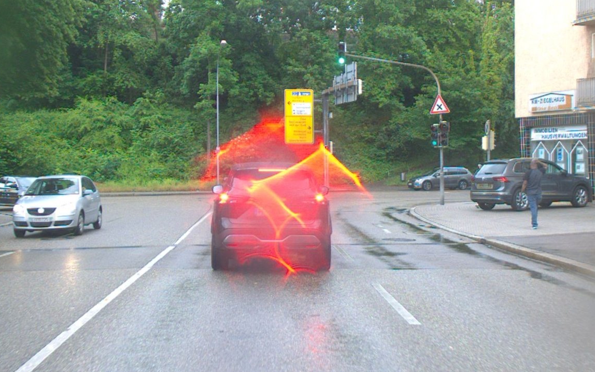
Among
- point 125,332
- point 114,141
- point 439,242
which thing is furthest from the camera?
point 114,141

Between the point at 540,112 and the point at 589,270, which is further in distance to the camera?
the point at 540,112

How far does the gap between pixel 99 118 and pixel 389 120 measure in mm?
22794

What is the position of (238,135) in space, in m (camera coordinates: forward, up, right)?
(62.06, 3.61, -4.42)

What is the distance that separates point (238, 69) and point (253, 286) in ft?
178

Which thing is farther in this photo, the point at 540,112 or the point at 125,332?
the point at 540,112

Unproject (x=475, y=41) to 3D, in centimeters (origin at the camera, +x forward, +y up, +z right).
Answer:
(6877, 1129, 1464)

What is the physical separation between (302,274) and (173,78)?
5445 centimetres

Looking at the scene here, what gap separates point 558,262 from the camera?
13.8 meters

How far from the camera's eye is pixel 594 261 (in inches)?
504

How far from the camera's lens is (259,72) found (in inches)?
2433

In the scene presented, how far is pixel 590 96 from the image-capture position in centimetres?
2883

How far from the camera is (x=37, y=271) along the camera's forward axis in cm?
1297

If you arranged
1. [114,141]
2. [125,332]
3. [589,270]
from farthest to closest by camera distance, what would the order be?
1. [114,141]
2. [589,270]
3. [125,332]

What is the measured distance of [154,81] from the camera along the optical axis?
72327 mm

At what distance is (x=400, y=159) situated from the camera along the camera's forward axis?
6594 cm

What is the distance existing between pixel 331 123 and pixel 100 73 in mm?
19203

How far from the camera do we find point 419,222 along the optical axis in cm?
2442

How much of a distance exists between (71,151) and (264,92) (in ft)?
47.7

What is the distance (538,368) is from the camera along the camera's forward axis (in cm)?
657

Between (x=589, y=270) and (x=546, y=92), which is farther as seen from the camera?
(x=546, y=92)

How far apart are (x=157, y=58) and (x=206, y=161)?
48.9 feet

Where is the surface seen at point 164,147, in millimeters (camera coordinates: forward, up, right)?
(61131, 2683, -9804)
